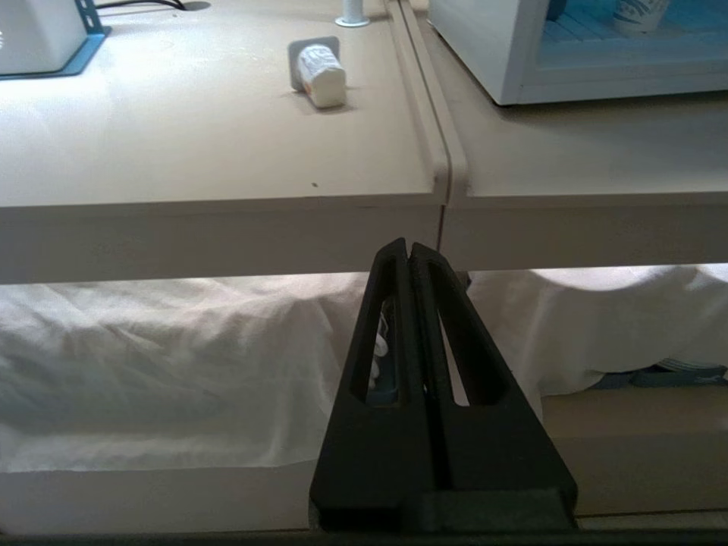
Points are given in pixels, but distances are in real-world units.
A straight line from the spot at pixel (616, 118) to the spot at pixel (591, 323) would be 32.3 centimetres long.
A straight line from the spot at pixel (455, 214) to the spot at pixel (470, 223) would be 1.9 centimetres long.
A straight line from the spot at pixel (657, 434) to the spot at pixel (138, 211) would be 85.2 centimetres long.
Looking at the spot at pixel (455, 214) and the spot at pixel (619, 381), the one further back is the spot at pixel (619, 381).
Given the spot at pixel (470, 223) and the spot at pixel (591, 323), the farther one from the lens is the spot at pixel (591, 323).
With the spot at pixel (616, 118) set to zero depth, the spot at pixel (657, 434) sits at 26.5 centimetres.
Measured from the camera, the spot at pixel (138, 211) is 44.6 centimetres away.
